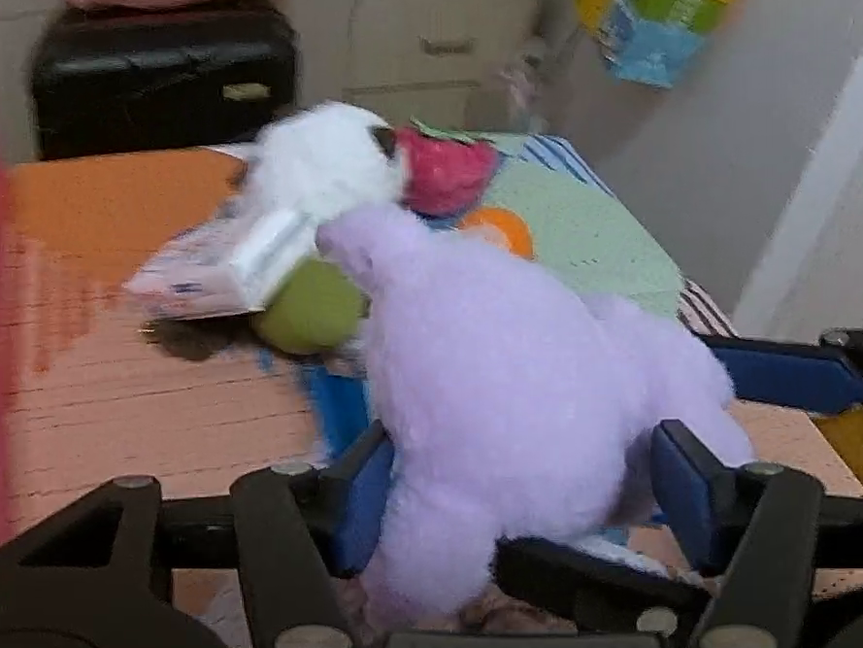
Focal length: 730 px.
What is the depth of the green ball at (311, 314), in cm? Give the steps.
Real size ≈ 3.4 cm
Edge pixels: (281, 287), (343, 343)
Apparent size = √((343 − 281)² + (343 − 287)²) = 84 px
Distance from the camera = focal length × real size ÷ apparent size = 730 × 3.4 ÷ 84 = 29.5 cm
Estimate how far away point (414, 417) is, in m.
0.141
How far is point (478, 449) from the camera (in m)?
0.138
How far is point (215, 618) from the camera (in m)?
0.201
